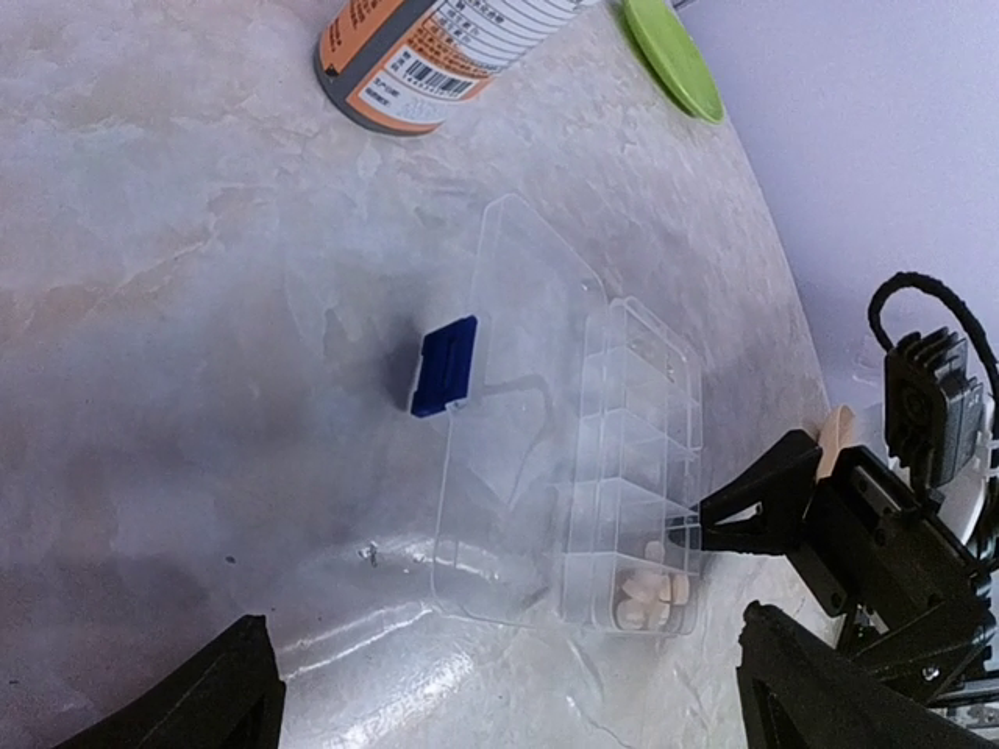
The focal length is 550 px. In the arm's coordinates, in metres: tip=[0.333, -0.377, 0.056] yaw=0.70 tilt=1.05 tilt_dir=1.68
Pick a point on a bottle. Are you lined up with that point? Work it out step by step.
Bottle: pixel (397, 61)
Going straight down, the gripper lands at: (375, 627)
Error right in the image ≈ -0.027 m, ignoring height (the point only appears right of the landing spot because of the viewpoint)
Error up in the image ≈ 0.145 m
Image right, in the arm's axes = (cos(yaw), sin(yaw)) = (cos(0.70), sin(0.70)) = (0.765, 0.644)
Image up, in the arm's axes = (-sin(yaw), cos(yaw)) = (-0.644, 0.765)
Move = error right * image right + error up * image up = -0.027 * (0.765, 0.644) + 0.145 * (-0.644, 0.765) = (-0.114, 0.094) m
Target = tip + move = (0.333, -0.377) + (-0.114, 0.094) = (0.219, -0.283) m
Distance to move = sqrt((-0.114)^2 + 0.094^2) = 0.148 m
Lined up (within 0.02 m)? 0.148 >= 0.02, so no
